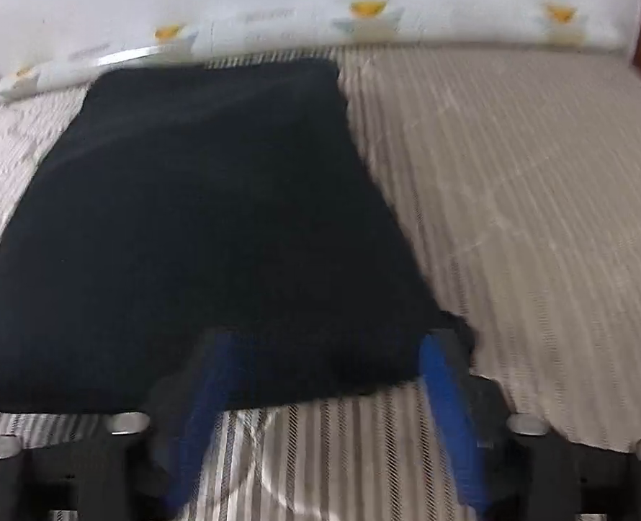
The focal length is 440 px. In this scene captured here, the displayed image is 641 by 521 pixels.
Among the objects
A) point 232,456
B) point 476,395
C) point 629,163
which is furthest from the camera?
point 629,163

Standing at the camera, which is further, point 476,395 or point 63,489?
point 476,395

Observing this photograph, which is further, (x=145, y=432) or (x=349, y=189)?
(x=349, y=189)

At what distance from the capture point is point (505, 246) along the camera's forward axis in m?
0.280

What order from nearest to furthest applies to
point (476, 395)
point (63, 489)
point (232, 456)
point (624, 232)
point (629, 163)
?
point (63, 489)
point (476, 395)
point (232, 456)
point (624, 232)
point (629, 163)

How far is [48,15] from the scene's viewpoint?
47.0cm

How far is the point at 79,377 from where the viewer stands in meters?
0.182

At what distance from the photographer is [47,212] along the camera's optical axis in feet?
0.782

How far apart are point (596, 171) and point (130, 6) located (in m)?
0.575

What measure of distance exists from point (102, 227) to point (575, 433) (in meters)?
0.278

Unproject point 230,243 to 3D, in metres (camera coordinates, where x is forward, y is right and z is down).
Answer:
(0.206, -0.042, -0.008)

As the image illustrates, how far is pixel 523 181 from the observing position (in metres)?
0.318

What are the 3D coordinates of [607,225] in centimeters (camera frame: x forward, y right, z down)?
(28.2, 21.4, -2.2)

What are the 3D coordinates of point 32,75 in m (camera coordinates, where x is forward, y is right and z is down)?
(0.493, -0.412, -0.253)

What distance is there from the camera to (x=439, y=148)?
0.350m

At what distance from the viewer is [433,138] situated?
1.182 feet

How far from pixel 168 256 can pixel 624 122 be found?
43.7 centimetres

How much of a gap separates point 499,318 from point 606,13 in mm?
536

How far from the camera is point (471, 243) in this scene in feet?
0.934

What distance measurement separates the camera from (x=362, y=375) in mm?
178

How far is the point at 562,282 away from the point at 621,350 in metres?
0.061

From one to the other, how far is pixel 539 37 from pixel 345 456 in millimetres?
516
